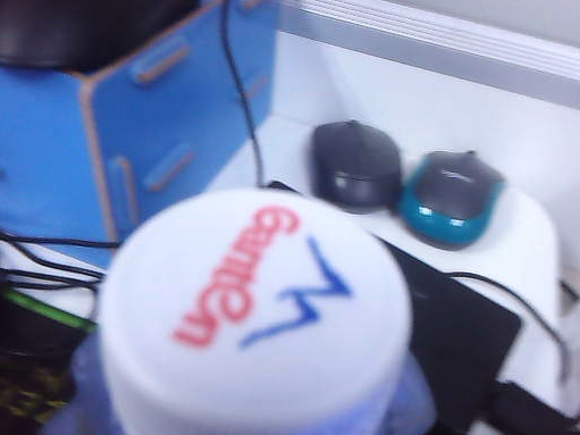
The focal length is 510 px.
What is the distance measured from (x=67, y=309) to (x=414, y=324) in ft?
0.565

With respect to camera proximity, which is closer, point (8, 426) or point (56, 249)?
point (8, 426)

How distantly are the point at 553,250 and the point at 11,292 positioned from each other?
12.53 inches

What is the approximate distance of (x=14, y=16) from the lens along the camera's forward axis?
0.206 metres

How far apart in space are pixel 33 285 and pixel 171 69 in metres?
0.131

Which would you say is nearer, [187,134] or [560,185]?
[187,134]

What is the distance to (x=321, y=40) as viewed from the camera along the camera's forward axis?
1.229ft

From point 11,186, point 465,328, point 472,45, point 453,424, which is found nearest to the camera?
point 453,424

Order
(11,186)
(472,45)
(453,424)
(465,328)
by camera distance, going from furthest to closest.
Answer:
(472,45)
(11,186)
(465,328)
(453,424)

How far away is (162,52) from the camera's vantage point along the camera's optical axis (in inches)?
9.63

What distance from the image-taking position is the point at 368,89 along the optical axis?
0.382m

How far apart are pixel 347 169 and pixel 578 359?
176 millimetres

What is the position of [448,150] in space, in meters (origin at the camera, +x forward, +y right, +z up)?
(0.384, 0.118, 0.050)

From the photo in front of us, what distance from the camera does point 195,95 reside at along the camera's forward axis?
28.5 cm

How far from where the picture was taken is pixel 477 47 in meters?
0.340

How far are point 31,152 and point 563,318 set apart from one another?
1.043ft

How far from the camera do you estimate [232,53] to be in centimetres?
31.3

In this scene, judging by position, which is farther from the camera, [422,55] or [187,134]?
[422,55]

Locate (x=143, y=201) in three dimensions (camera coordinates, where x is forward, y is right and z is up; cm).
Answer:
(26.7, -7.5, 0.8)

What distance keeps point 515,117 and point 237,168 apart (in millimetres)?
194

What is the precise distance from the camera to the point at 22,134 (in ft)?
0.789

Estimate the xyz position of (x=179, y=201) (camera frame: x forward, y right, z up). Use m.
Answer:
(0.302, -0.064, 0.009)

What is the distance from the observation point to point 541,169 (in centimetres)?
36.5
